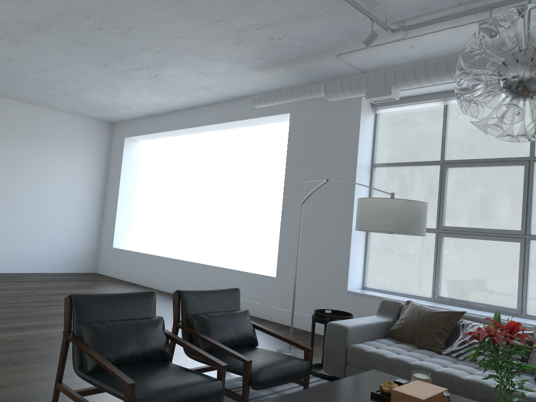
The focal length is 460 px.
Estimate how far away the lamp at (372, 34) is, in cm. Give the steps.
Edge pixels: (374, 20), (365, 45)
True span ≈ 23.5 cm
Apparent span = sqrt((374 - 365)^2 + (45 - 20)^2) = 27 px
Depth = focal length * true span / apparent span = 460 * 23.5 / 27 = 400.4 cm
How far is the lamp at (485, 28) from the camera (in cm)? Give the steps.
Edge pixels: (490, 8), (494, 37)
True span ≈ 23.0 cm
Apparent span = sqrt((494 - 490)^2 + (37 - 8)^2) = 29 px
Depth = focal length * true span / apparent span = 460 * 23.0 / 29 = 364.8 cm
